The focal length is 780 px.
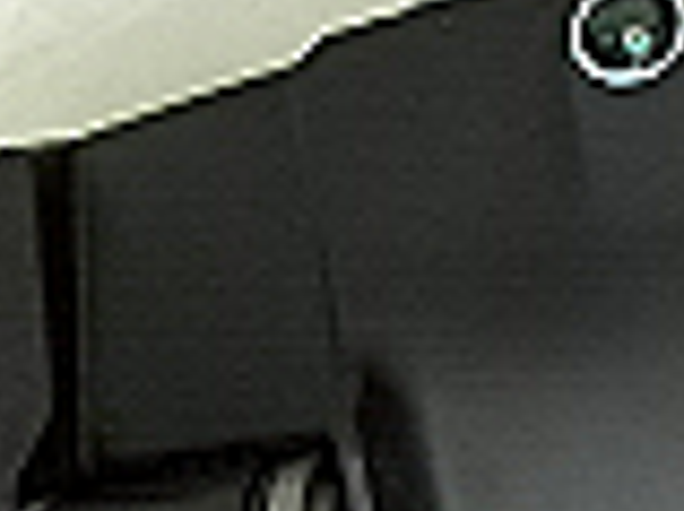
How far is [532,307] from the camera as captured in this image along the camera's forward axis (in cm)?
41.1

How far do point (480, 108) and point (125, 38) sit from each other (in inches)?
19.82

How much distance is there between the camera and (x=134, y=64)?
31.82 inches

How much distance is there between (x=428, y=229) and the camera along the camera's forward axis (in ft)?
1.40

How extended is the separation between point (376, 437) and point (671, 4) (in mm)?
261

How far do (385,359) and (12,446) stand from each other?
0.816ft

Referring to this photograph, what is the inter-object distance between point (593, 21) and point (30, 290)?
36.6 cm

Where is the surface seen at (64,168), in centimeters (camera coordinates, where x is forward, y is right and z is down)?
(54.5, -19.7, -6.2)

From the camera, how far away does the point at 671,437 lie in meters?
0.39

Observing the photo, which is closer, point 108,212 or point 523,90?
point 523,90

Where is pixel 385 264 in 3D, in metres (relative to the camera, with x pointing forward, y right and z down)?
(0.427, 0.022, 0.005)

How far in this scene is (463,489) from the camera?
1.295 ft

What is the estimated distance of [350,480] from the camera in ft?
1.22

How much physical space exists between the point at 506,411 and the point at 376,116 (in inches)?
6.83

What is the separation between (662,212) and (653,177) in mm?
18

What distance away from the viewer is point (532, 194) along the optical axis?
422mm

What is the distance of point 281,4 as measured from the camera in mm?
778

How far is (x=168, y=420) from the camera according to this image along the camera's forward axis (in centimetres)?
48.2

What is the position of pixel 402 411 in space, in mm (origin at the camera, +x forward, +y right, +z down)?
(407, 31, 81)

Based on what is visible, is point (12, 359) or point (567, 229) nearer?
point (567, 229)

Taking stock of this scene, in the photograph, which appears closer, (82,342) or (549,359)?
(549,359)
